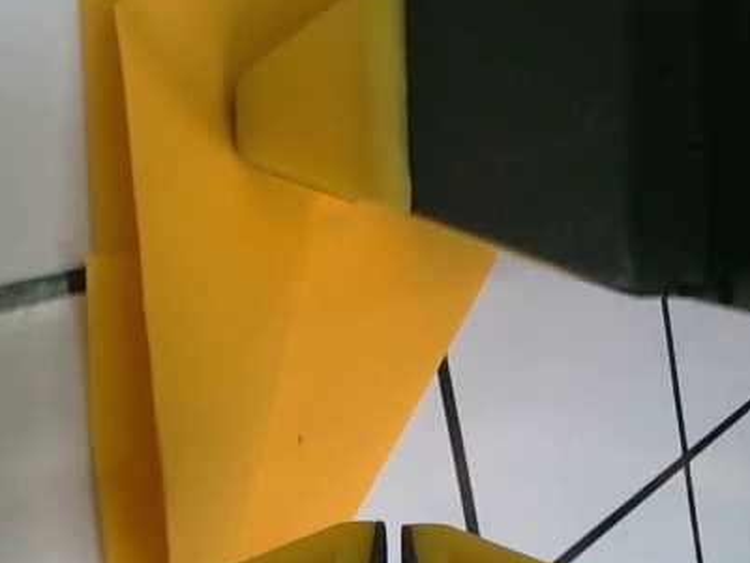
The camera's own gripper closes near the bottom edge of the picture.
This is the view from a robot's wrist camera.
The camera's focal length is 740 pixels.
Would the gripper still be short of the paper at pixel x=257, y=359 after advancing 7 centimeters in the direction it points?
No.
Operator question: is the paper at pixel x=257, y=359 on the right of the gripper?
No.
